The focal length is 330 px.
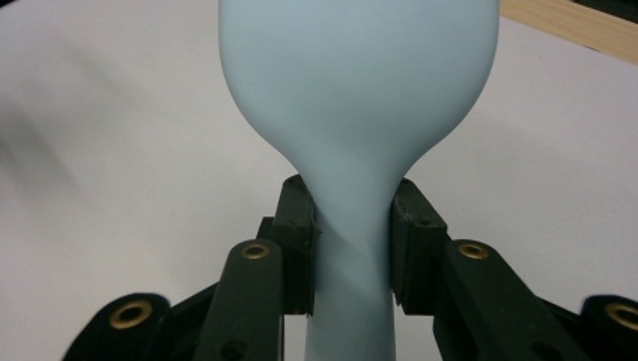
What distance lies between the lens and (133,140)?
28.0cm

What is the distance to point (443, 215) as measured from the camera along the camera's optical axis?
0.223 metres

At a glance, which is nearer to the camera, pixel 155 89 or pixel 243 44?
pixel 243 44

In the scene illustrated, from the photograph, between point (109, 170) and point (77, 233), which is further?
point (109, 170)

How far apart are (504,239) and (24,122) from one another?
0.413 m

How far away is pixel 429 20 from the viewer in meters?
0.073

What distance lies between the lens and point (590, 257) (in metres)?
0.201

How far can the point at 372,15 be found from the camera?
72mm

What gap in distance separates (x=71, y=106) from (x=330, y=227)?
0.334 metres

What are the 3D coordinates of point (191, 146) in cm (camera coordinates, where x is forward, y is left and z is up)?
(27.1, 10.5, 2.8)

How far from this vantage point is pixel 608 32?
322 mm

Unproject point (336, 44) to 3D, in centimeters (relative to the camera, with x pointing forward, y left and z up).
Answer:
(7.3, -0.4, 3.0)

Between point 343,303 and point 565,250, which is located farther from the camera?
point 565,250

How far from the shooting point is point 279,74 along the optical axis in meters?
0.076

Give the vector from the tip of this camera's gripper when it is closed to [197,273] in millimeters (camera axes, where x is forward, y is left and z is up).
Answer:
(105, 89, -56)

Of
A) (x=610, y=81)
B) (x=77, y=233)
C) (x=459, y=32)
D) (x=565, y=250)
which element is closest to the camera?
(x=459, y=32)

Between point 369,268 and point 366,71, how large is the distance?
4.9 centimetres

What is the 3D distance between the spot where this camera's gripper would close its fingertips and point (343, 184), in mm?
29

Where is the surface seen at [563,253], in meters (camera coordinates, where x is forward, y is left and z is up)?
(0.204, -0.154, -0.046)

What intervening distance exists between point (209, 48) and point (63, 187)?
0.183 metres

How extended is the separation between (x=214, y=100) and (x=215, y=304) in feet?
0.886

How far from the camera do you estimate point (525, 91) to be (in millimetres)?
270

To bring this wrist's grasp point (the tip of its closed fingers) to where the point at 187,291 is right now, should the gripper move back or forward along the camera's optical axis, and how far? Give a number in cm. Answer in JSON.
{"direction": "forward", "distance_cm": 10.0}

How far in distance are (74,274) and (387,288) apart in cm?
23.4

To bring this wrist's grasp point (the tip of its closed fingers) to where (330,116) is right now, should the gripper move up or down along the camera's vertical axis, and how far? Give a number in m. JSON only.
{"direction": "up", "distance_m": 0.022}

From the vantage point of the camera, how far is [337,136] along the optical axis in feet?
0.266

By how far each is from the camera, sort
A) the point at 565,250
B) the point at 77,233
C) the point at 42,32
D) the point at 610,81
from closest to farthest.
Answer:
the point at 565,250
the point at 77,233
the point at 610,81
the point at 42,32
